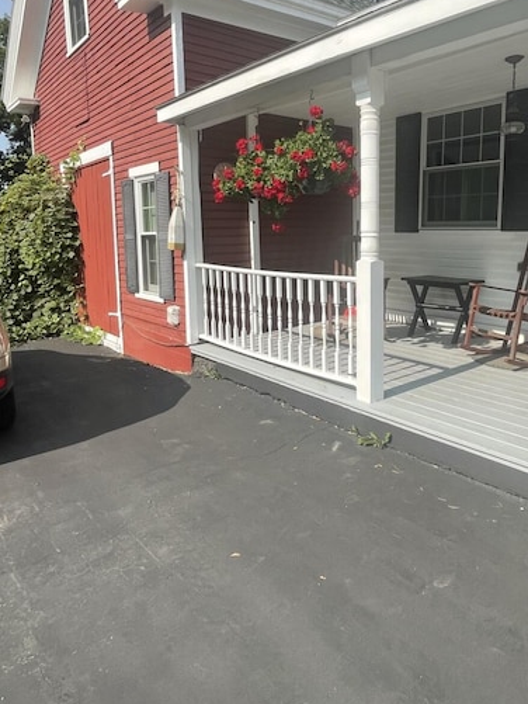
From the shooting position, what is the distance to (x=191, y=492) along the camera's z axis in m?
3.17

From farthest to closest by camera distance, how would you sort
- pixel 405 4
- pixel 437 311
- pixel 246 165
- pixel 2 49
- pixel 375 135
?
pixel 2 49 > pixel 437 311 > pixel 246 165 > pixel 375 135 > pixel 405 4

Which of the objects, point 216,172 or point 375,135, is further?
point 216,172

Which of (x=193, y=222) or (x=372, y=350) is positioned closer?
(x=372, y=350)

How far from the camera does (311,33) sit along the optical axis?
5.84m

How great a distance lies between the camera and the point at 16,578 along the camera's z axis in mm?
2560

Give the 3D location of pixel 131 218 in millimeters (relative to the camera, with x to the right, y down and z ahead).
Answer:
(-1524, -1579, 6288)

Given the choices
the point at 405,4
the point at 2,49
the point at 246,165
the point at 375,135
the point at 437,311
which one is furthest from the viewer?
the point at 2,49

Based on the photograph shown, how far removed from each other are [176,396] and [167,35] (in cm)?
354

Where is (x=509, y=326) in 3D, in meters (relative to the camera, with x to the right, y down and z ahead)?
(2.27, -0.23, 4.70)

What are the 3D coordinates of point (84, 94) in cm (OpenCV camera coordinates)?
(-249, -362, 740)

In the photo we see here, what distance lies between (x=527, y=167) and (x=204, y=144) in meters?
3.14

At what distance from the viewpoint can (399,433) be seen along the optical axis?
3.38 meters

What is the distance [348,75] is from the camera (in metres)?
3.39

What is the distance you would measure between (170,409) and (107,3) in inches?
199

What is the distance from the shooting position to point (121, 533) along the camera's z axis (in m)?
2.83

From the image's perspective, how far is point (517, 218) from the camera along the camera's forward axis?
4.63 m

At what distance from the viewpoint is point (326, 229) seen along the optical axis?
628 cm

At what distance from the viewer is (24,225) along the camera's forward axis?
8201 millimetres

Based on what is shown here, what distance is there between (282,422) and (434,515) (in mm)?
1622

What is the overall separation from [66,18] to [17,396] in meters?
5.79

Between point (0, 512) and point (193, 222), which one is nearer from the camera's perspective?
point (0, 512)

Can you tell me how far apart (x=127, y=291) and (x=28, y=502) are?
392cm
